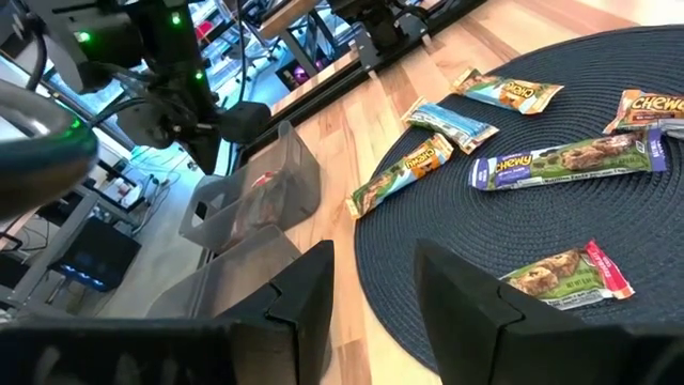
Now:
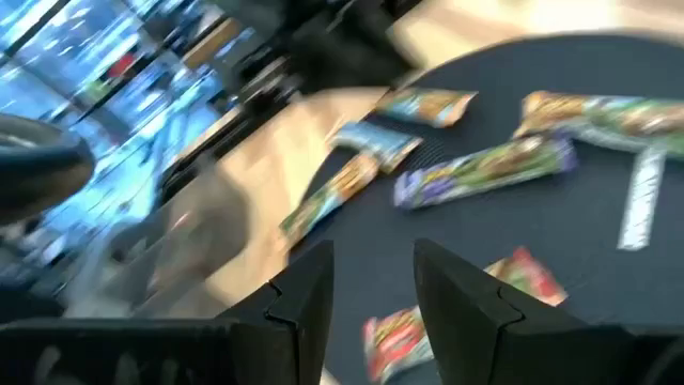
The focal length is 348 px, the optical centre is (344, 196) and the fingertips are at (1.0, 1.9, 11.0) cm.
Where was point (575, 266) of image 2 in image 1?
[651, 264]
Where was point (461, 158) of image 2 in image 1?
[540, 150]
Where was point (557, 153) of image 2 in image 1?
[648, 153]
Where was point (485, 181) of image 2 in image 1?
[565, 174]
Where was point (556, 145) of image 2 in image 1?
[648, 145]
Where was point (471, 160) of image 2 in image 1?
[551, 153]
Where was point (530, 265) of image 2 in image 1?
[599, 260]
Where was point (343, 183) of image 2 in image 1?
[416, 162]
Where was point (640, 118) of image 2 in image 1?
out of view
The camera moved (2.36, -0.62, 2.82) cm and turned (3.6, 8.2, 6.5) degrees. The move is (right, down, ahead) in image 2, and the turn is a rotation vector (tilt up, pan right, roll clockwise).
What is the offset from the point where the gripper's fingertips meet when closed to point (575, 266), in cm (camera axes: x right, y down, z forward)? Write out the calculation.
In image 1: (651, 264)
Lens distortion: small
Without the rotation = (651, 264) rotated by (-3.6, -8.2, -6.5) degrees = (581, 249)
Parallax in y = 249 - 266 = -17 px
Pixels from centre = 249 - 196 = 53 px
Depth = (focal length * move down - pixels from centre * move ahead) / parallax = (348 * (-0.62) - 53 * 2.82) / (-17) = (-215.76 - 149.46) / (-17) = -365.22 / (-17) = 21.5 cm
Right of the camera ≈ 14.5 cm
Down from the camera ≈ 4.4 cm
From the fingertips = (right, down, depth) - fingertips = (14.5, 4.4, 21.5) - (1.0, 1.9, 11.0) = (13.5, 2.5, 10.5) cm
Between the fingers? no
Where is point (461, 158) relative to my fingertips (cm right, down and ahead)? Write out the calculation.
In image 1: (540, 150)
Lens distortion: small, but the parallax is too slight for a reliable depth
Estimated depth ≈ 30.4 cm
Right of the camera = (x - centre x) * depth / focal length = (461 - 344) * 30.4 / 348 = 10.2 cm
Down from the camera = (y - centre y) * depth / focal length = (158 - 196) * 30.4 / 348 = -3.3 cm
From the fingertips = (right, down, depth) - fingertips = (10.2, -3.3, 30.4) - (1.0, 1.9, 11.0) = (9.2, -5.2, 19.4) cm
Between the fingers? no
